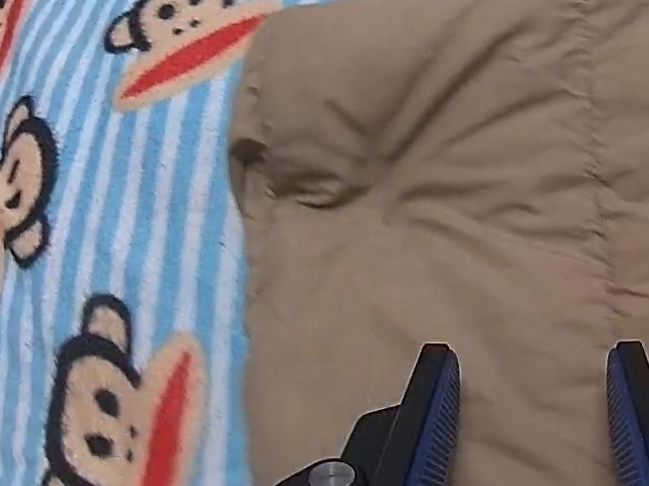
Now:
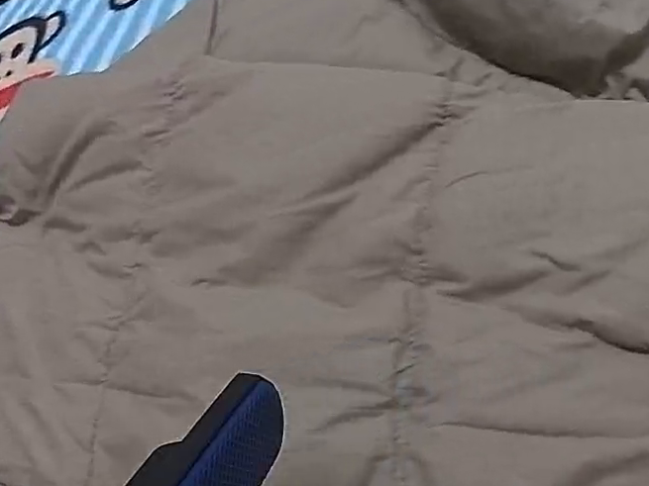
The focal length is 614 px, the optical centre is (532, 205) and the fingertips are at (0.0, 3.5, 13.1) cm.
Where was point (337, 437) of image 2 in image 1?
out of view
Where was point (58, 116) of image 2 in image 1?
[405, 44]
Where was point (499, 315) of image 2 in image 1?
out of view
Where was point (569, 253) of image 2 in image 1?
out of view
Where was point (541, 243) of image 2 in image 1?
out of view
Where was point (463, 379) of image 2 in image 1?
out of view
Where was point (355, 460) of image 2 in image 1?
out of view
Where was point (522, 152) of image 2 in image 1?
out of view
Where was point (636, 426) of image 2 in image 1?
out of view
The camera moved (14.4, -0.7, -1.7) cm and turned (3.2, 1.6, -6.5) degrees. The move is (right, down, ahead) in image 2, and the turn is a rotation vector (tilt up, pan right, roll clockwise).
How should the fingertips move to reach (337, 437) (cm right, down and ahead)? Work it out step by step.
Match in image 1: out of view, so can't triangulate
Depth ≈ 15.2 cm
Right of the camera ≈ -5.3 cm
Down from the camera ≈ 6.3 cm
Offset = (right, down, depth) - fingertips = (-5.3, 6.3, 15.2) - (0.0, 3.5, 13.1) = (-5.3, 2.8, 2.1) cm
Is that point where the fingertips would close? no
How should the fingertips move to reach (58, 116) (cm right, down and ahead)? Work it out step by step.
Match in image 1: (405, 44)
Lens distortion: too large to triangulate
Depth ≈ 18.0 cm
Right of the camera ≈ -18.0 cm
Down from the camera ≈ -3.4 cm
Offset = (right, down, depth) - fingertips = (-18.0, -3.4, 18.0) - (0.0, 3.5, 13.1) = (-18.0, -6.9, 4.9) cm
Is that point where the fingertips would close? no
